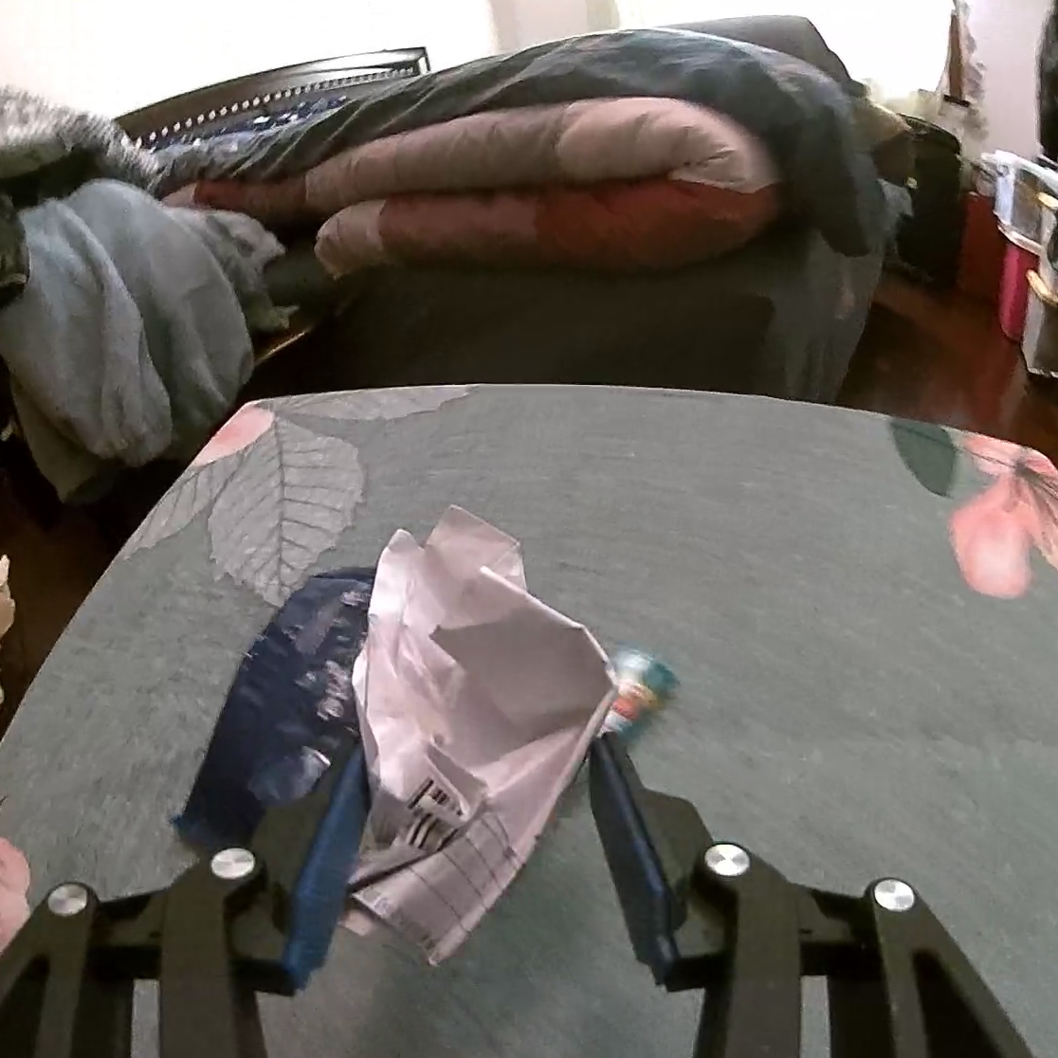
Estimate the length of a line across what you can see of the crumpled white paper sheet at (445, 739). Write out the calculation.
Real size ~ 4.8 cm
Edge pixels: (355, 692), (560, 798)
Apparent size = sqrt((560 - 355)**2 + (798 - 692)**2) = 231 px
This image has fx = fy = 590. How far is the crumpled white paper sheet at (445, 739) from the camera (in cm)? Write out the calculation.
Depth = focal length * real size / apparent size = 590 * 4.8 / 231 = 12.3 cm
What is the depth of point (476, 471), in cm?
28.3
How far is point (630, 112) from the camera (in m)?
0.335
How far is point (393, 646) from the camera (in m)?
0.127
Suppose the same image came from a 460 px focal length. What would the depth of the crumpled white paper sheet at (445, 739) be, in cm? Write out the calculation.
Depth = focal length * real size / apparent size = 460 * 4.8 / 231 = 9.6 cm
